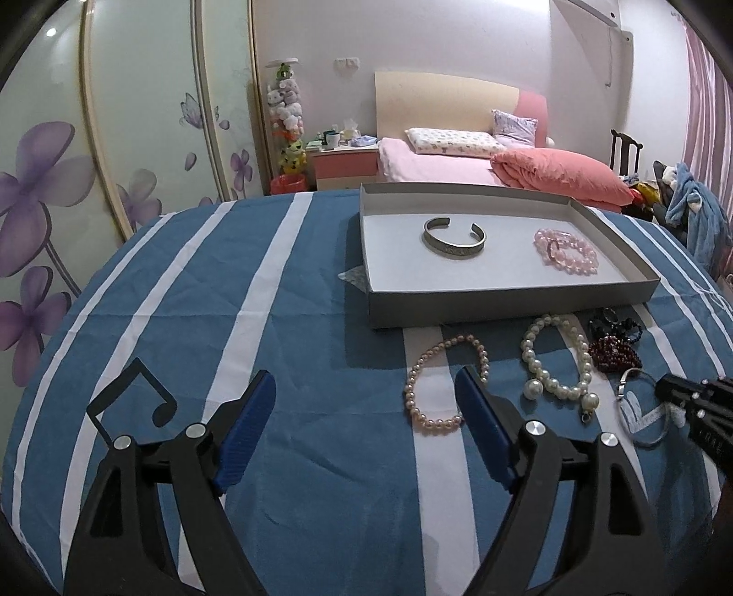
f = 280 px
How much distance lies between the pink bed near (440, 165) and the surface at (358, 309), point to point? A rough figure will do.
59 in.
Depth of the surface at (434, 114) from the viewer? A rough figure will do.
69 in.
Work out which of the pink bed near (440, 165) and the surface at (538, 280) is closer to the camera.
The surface at (538, 280).
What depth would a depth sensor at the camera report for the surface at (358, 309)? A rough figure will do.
8 in.
